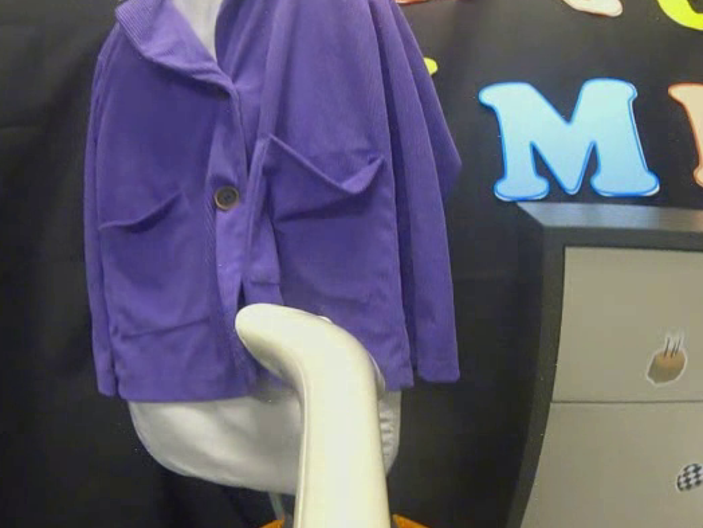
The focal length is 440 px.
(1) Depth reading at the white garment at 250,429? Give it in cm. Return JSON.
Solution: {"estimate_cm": 37.5}
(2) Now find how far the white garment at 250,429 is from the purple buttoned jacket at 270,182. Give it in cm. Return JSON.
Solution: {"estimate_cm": 25.6}
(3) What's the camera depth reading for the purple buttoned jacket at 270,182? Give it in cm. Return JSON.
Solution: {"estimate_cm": 35.8}
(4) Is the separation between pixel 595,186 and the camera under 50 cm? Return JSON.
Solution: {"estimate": false}
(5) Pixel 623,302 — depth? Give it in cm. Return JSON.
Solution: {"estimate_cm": 29.4}
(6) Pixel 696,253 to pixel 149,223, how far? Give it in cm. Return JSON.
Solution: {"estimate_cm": 49.1}
